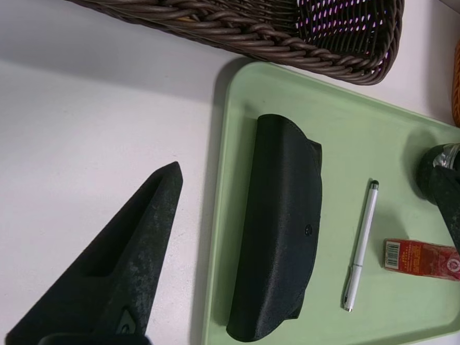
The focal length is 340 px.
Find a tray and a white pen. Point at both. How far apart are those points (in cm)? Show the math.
Tray: at (375, 137), depth: about 37.1 cm
White pen: at (356, 267), depth: about 34.6 cm
Gap across the image: about 14.0 cm
Depth gap = 37.1 - 34.6 = 2.5 cm
Distance = sqrt(gap across the image^2 + depth gap^2) = sqrt(14.0^2 + 2.5^2) = 14.2 cm
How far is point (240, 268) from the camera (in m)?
0.265
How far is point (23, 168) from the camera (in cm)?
20.7
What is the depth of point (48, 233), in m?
0.214
